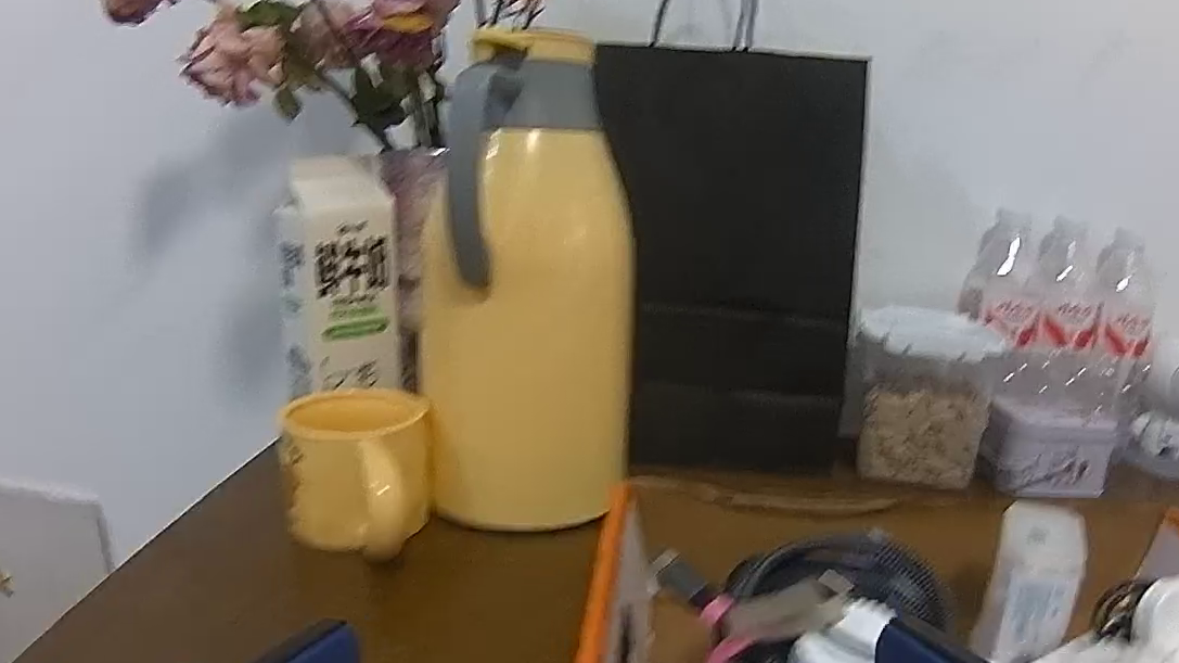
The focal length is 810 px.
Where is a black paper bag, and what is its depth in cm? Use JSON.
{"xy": [735, 152], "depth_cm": 56.7}
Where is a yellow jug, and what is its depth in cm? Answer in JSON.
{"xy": [525, 245], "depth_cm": 45.5}
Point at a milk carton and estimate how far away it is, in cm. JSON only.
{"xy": [338, 220], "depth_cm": 53.7}
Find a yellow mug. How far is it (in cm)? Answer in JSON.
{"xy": [356, 470], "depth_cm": 44.2}
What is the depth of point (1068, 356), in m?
0.641
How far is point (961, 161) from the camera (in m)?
0.650
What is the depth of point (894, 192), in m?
0.665
